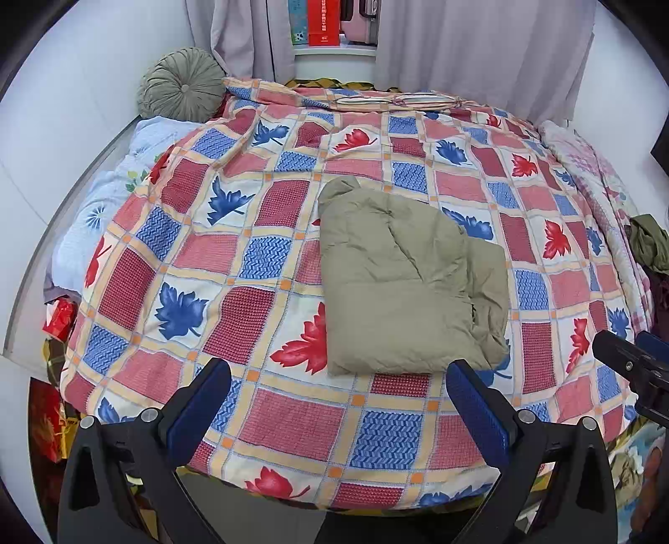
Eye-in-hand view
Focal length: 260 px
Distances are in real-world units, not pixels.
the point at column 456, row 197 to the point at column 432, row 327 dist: 17.4 inches
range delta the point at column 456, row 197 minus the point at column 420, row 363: 11.5 inches
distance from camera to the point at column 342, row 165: 24.0 inches
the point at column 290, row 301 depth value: 17.9 inches
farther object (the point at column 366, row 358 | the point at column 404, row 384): the point at column 404, row 384
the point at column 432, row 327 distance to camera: 12.6 inches
